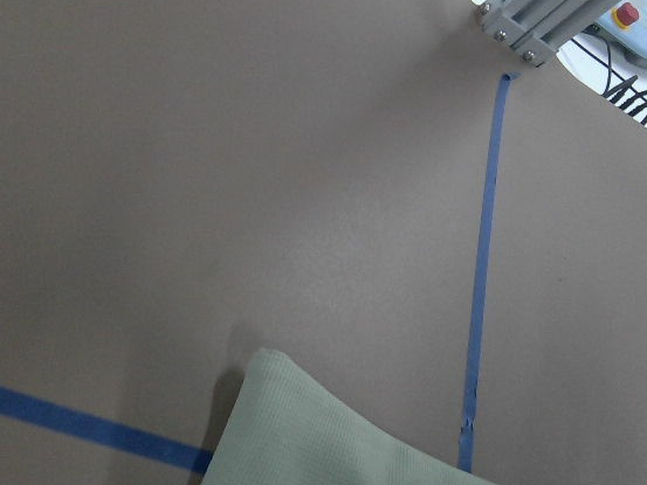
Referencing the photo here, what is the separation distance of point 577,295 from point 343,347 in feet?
0.688

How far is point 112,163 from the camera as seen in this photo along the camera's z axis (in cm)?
27.9

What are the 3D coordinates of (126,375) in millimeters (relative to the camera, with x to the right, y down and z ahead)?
(-90, 61, 247)

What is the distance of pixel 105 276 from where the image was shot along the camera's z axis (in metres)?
0.259

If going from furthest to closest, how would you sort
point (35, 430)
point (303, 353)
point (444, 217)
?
point (444, 217)
point (303, 353)
point (35, 430)

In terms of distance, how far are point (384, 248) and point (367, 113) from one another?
0.322ft

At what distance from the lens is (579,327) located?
0.398 m

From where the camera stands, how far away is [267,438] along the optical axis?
25.4 cm

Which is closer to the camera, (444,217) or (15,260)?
(15,260)

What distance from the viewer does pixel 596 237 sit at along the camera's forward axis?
444mm

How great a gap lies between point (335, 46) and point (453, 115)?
104mm

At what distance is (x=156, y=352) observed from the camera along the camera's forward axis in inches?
10.10

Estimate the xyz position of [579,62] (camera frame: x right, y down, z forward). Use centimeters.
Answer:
(32.9, -23.2, 70.5)

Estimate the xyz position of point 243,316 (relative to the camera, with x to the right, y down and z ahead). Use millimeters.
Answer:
(-41, 38, 281)

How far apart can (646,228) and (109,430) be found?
0.462 m

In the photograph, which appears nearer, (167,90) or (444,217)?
(167,90)

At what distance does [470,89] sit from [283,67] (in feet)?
0.537

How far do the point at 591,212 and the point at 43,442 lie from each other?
1.389 feet

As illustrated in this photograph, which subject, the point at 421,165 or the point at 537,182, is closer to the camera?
the point at 421,165

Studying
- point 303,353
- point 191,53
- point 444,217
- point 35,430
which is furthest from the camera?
point 444,217

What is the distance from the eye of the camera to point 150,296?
265 millimetres

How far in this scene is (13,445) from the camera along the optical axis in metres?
0.218

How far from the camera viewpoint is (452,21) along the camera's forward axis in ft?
1.478
